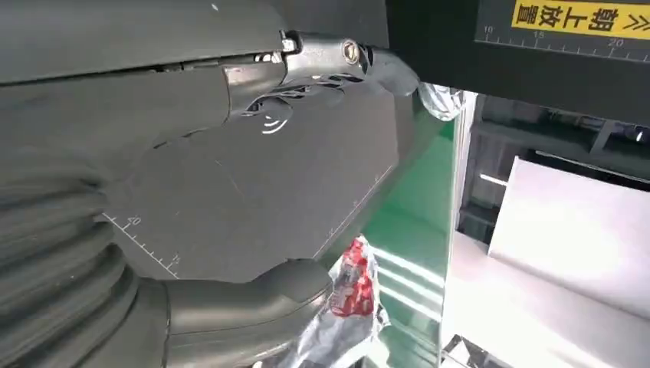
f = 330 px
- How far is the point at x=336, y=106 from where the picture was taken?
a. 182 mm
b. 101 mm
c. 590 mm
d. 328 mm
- d
